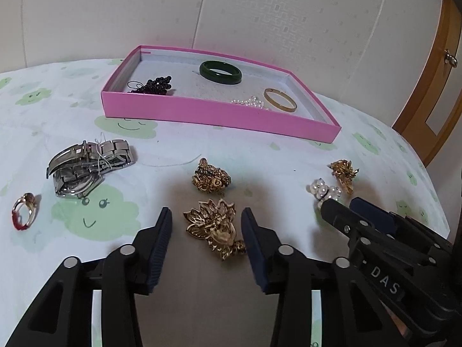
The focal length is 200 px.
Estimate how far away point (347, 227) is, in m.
0.107
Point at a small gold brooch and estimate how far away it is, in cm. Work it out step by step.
Location: (211, 179)
Edges: (195, 170), (224, 188)
Apparent span = √((224 - 195)² + (188 - 170)²) = 34 px
Real span ≈ 2.6 cm
Depth = focal length · real span / apparent span = 200 · 2.6 / 34 = 15.3 cm
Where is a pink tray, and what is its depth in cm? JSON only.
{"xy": [198, 100], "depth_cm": 18.0}
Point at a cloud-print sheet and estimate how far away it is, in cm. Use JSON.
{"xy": [207, 313], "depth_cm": 8.9}
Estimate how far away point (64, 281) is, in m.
0.051
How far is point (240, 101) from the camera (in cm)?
25.5
